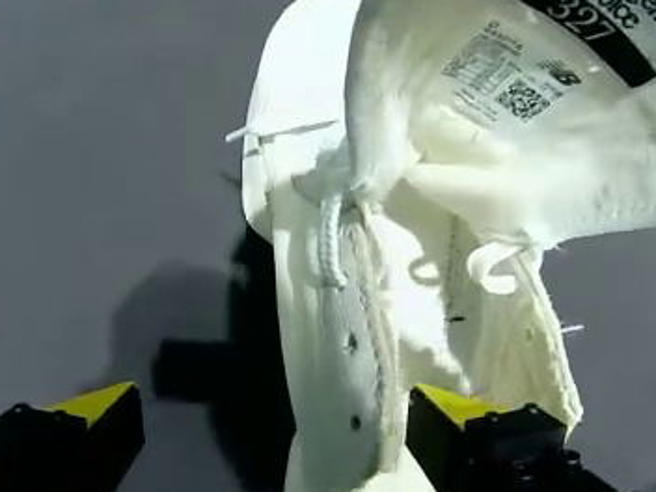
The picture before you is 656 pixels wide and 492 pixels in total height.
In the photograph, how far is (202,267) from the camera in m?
0.18

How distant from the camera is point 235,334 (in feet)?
0.58

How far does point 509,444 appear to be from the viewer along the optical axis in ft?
0.21

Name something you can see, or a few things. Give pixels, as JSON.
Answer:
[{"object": "padded tongue", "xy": [548, 45]}]

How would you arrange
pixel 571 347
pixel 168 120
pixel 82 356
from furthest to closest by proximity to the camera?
pixel 571 347 → pixel 168 120 → pixel 82 356

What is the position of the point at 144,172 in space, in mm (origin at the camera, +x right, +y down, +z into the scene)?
(-90, -37, 178)

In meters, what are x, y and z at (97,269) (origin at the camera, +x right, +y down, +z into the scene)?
(-0.111, 0.011, 0.168)

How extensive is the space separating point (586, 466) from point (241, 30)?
0.36 meters

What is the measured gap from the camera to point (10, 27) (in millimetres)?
172

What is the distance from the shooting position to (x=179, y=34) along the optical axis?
0.19m

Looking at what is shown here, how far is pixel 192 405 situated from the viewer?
16.8 centimetres

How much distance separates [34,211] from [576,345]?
0.32 m

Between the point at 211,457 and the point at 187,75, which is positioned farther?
the point at 187,75

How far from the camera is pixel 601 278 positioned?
0.706ft

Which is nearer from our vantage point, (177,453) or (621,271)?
(177,453)

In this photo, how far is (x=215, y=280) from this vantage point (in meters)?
0.18

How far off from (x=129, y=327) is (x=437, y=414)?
144 mm

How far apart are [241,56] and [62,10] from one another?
0.14 metres
